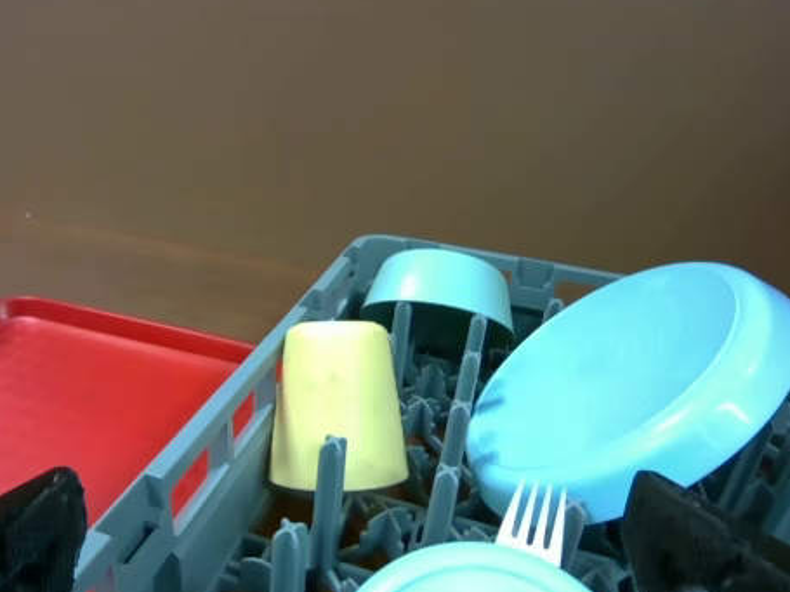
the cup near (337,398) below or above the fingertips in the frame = above
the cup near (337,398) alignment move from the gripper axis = 0.9 centimetres to the left, 9.8 centimetres down
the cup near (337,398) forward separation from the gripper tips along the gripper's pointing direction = 16.6 centimetres
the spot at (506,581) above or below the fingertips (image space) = below
